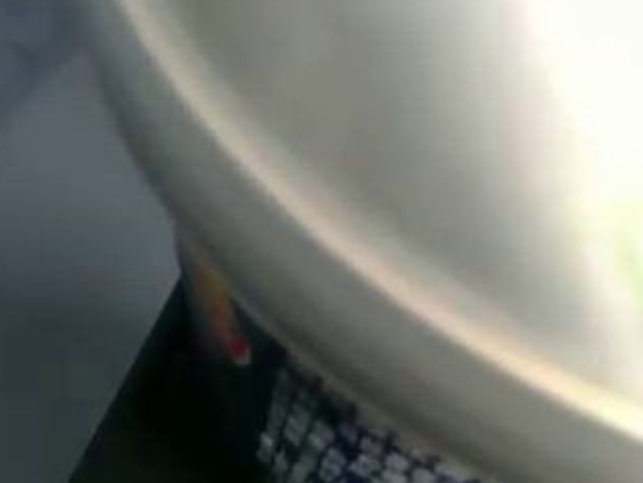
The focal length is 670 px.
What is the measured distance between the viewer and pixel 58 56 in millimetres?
277

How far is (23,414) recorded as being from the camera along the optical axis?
21.1 centimetres

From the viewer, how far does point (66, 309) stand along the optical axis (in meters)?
0.227

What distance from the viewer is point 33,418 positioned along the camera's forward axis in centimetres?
21.1

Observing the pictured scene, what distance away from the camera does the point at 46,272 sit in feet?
0.759

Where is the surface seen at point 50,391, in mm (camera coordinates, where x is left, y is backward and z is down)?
(86, -215, 48)

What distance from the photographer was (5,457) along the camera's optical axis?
205 millimetres

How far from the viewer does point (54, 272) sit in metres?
0.232

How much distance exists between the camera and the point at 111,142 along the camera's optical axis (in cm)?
26.1

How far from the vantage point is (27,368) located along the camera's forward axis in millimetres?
217
